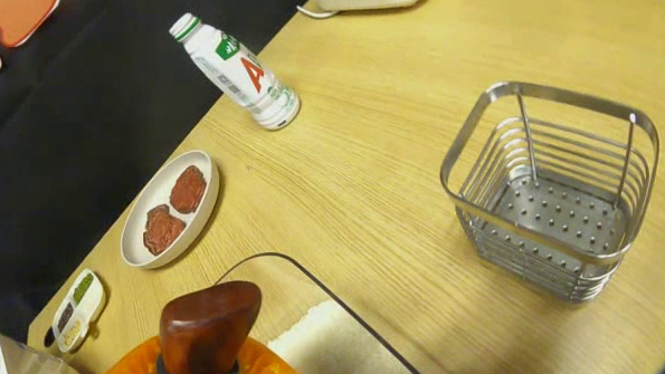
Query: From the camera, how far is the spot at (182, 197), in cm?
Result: About 47.1 centimeters.
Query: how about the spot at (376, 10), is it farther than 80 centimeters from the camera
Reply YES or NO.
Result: NO.
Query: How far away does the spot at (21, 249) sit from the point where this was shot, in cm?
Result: About 59.8 centimeters.
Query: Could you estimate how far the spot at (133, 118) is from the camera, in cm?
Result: About 62.2 centimeters.
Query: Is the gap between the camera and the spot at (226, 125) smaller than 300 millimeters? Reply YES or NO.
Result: NO.
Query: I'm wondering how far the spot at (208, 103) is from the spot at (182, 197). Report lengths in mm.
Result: About 322 millimeters.
